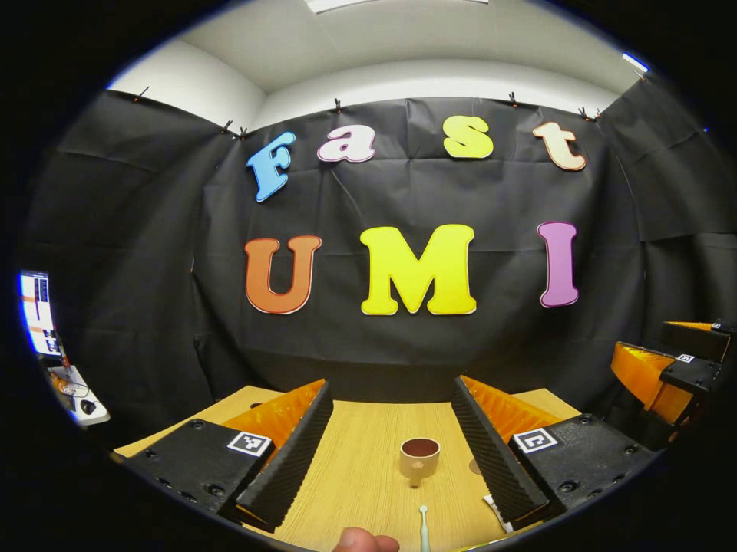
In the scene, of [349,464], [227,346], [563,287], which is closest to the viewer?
[349,464]

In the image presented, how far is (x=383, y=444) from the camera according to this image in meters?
0.445

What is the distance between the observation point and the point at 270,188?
0.868 metres

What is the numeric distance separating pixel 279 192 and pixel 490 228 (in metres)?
0.759

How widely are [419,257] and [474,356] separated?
372 mm

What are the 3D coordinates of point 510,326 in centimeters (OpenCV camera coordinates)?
(41.4, 17.0, 61.8)

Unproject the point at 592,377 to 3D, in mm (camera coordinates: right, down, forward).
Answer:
(768, 407, 513)

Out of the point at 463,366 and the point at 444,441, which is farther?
the point at 463,366

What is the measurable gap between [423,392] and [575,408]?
60.6 cm

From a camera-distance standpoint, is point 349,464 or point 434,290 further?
point 434,290

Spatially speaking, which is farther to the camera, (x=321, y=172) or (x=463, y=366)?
(x=321, y=172)

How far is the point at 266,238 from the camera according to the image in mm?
827

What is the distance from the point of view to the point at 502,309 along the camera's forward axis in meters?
0.626

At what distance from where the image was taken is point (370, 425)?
535mm

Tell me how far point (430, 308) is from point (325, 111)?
1058mm

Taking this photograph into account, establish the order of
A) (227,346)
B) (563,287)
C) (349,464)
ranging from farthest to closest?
(227,346) → (563,287) → (349,464)

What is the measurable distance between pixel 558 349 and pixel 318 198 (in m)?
1.007

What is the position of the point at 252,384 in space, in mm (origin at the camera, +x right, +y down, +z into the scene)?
(-429, 437, 740)

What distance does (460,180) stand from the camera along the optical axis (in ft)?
2.305

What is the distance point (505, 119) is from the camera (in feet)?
2.279

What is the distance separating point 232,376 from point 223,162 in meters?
1.068

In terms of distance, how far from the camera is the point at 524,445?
5.0 centimetres

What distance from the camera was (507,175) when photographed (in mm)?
667
